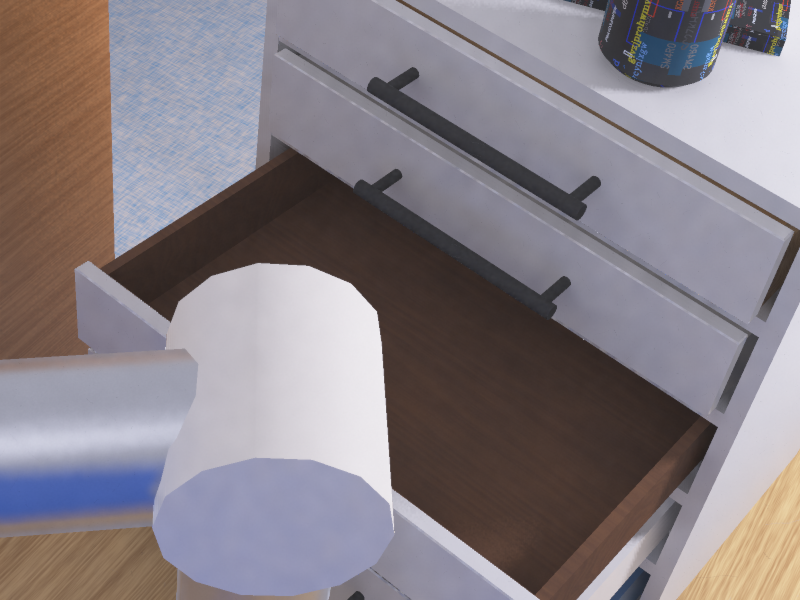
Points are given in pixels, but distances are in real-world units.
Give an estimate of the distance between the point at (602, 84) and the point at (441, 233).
151 millimetres
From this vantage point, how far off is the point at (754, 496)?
1157 millimetres
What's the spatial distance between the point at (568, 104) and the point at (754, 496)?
463 millimetres
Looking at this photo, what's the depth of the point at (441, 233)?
917 millimetres
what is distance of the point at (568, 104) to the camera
841 millimetres
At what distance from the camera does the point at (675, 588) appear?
1072 millimetres
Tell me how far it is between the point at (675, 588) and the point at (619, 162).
396 millimetres
